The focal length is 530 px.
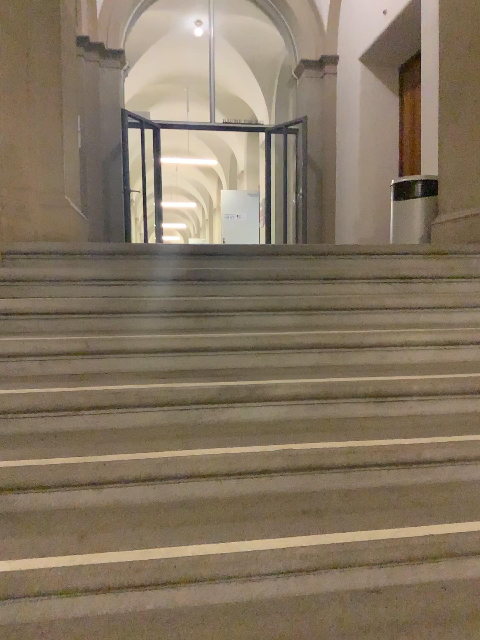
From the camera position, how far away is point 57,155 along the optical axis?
3.31m

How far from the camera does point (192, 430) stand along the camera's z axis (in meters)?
1.89

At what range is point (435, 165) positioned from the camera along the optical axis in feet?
14.2

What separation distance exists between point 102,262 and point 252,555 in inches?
76.3

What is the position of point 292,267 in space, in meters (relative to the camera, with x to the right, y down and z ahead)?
(0.30, -0.26, 3.01)

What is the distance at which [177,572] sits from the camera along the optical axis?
1.38 meters

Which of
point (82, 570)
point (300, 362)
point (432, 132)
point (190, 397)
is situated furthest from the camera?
point (432, 132)

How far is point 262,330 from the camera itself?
2510mm

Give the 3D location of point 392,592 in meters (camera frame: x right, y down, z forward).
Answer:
(0.42, 0.76, 1.45)

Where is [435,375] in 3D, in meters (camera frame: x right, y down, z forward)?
(0.81, 0.26, 2.20)

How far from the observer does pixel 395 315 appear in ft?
8.79

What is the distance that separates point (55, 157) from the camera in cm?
329

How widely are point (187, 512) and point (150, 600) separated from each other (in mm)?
274

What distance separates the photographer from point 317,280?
9.92 feet

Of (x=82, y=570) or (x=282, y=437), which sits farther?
(x=282, y=437)

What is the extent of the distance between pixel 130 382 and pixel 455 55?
3708 millimetres

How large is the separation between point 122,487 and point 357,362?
44.5 inches

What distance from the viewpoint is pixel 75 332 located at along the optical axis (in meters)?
2.41

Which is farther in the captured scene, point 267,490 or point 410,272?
point 410,272

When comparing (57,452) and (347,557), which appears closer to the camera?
(347,557)

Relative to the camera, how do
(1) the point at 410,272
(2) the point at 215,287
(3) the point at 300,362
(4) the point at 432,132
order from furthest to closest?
(4) the point at 432,132, (1) the point at 410,272, (2) the point at 215,287, (3) the point at 300,362

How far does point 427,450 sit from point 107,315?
1.54 metres

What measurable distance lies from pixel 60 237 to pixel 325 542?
8.12 ft
